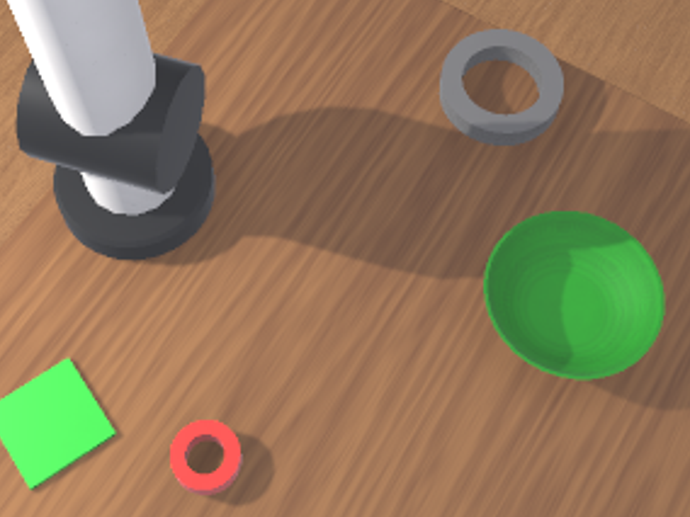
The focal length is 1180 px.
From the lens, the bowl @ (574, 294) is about 102.7 centimetres away.
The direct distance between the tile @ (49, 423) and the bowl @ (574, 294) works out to 45.4 centimetres.
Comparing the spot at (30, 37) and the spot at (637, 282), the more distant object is the spot at (637, 282).
